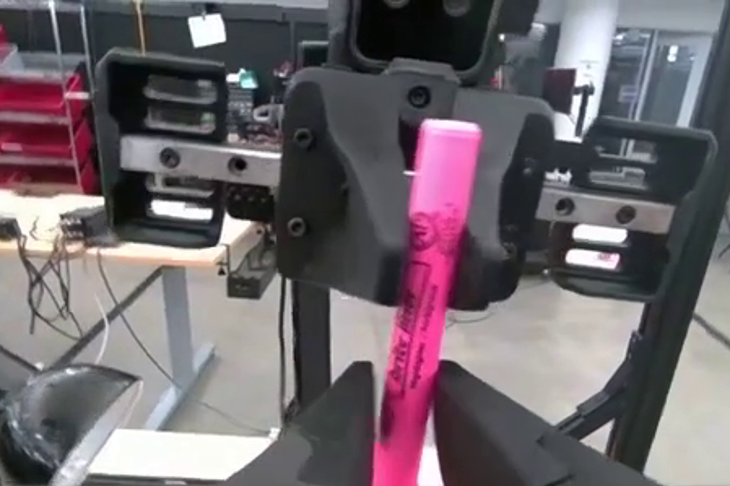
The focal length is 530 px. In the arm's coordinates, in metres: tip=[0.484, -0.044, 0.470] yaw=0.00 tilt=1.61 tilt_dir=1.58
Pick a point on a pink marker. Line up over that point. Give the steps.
Pink marker: pixel (449, 137)
Spot straight below the gripper: (407, 389)
Offset right in the image ≈ 0.002 m
Offset up in the image ≈ -0.002 m
Image right, in the arm's axes = (cos(yaw), sin(yaw)) = (cos(0.00), sin(0.00)) = (1.000, 0.000)
Image up, in the arm's axes = (-sin(yaw), cos(yaw)) = (0.000, 1.000)
Move = offset right × image right + offset up × image up = 0.002 × (1.000, 0.000) + (-0.002) × (0.000, 1.000) = (0.002, -0.002) m
Target = tip + move = (0.484, -0.044) + (0.002, -0.002) = (0.486, -0.046) m
Length of the move = √(0.002² + (-0.002)²) = 0.003 m
Lined up already (within 0.02 m)? 0.003 < 0.02, so yes
